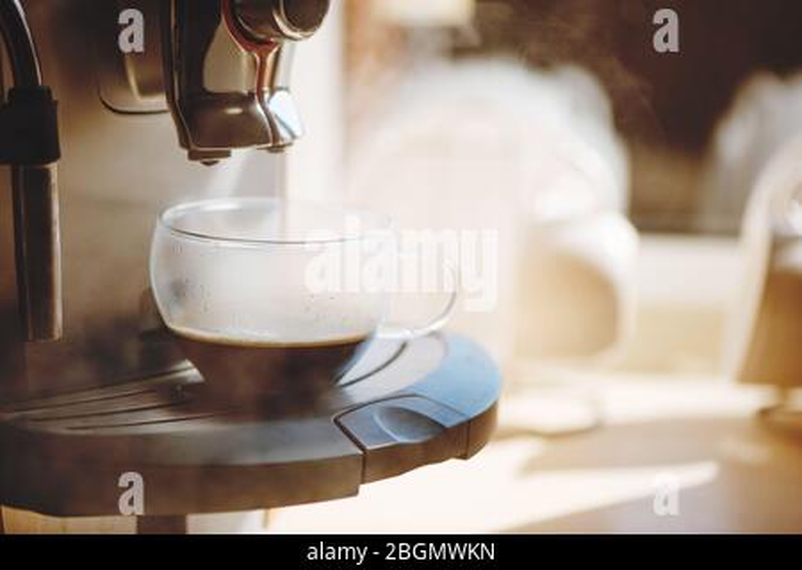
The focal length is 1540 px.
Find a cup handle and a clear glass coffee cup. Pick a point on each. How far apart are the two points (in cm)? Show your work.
Cup handle: at (428, 326), depth: about 59.1 cm
Clear glass coffee cup: at (275, 291), depth: about 55.6 cm
Difference across the image: about 5.8 cm
Depth difference = 59.1 - 55.6 = 3.5 cm
Straight-line distance = sqrt(difference across the image^2 + depth difference^2) = sqrt(5.8^2 + 3.5^2) = 6.8 cm
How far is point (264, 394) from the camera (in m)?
0.553
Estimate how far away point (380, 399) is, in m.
0.553
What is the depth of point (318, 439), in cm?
52.0
